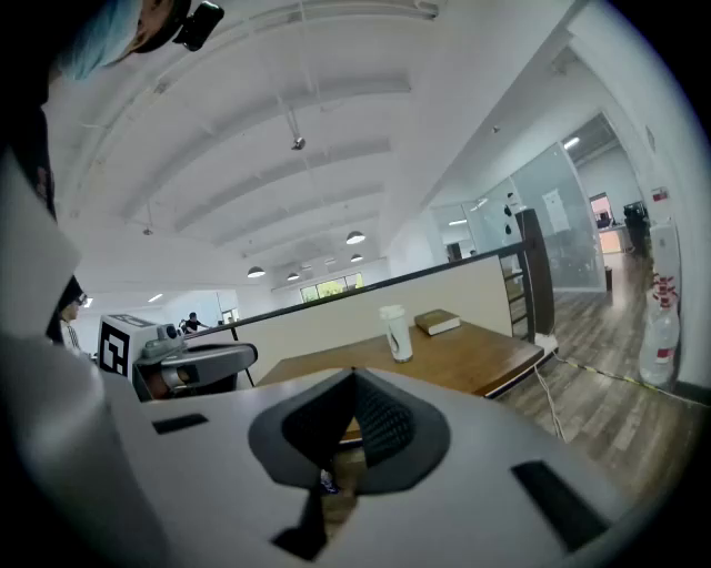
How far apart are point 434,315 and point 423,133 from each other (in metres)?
2.574

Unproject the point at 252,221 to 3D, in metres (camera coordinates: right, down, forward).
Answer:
(-2.774, -1.674, 3.838)

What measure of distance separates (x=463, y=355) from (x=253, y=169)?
3.799m

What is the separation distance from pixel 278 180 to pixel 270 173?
0.220m

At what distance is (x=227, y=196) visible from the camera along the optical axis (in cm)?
277.8

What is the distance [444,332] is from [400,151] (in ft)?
11.304

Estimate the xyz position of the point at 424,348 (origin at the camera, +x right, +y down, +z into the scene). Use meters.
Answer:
(0.254, 0.245, 0.589)

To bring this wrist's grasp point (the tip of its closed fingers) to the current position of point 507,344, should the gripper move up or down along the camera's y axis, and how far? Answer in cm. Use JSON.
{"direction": "down", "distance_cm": 13.5}

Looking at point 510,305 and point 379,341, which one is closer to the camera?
point 379,341

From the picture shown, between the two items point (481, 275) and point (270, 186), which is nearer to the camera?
point (481, 275)

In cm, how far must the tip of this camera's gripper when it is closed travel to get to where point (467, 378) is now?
41.4

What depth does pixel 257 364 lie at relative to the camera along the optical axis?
89.4 cm

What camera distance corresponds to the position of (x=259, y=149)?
2052mm

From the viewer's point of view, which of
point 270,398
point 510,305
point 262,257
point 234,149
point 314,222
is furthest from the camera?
point 262,257

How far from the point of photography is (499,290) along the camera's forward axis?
905mm

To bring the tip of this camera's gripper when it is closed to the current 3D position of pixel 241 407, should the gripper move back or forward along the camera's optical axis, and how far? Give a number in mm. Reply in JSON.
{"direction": "back", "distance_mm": 52}

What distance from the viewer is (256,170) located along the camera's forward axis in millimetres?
2473

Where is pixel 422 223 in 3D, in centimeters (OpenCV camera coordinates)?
(140.1, -132.9, 338.2)

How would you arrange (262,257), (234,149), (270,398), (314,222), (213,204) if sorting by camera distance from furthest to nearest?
(262,257), (314,222), (213,204), (234,149), (270,398)

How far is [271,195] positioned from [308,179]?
0.915 meters

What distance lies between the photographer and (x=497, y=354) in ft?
1.261

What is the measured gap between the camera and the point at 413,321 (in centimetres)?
89.6

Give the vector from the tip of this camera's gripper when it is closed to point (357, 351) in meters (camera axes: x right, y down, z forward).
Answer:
(0.003, 0.264, 0.658)

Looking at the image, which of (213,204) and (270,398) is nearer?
(270,398)

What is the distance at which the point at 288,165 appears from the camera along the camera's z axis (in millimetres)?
2673

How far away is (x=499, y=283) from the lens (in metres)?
0.907

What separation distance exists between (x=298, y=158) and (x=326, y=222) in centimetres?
243.0
